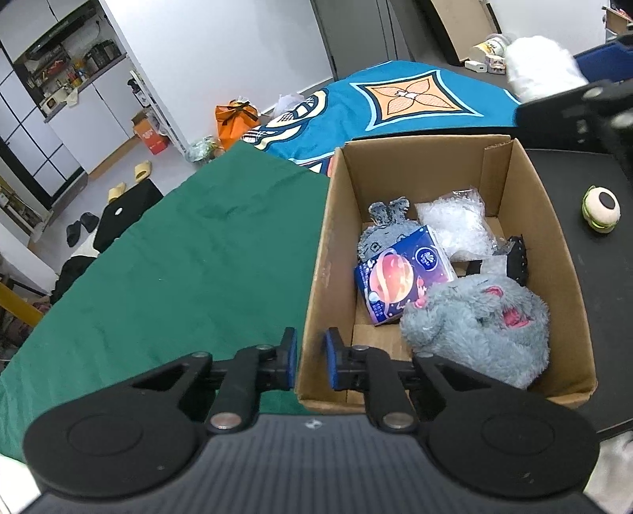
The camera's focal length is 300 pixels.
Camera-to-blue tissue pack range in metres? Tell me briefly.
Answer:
Somewhere near 0.204 m.
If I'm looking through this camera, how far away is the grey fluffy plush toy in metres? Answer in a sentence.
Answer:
The depth is 0.141 m.
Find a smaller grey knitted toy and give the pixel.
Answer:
(382,229)
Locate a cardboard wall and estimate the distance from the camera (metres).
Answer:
(317,301), 0.152 m
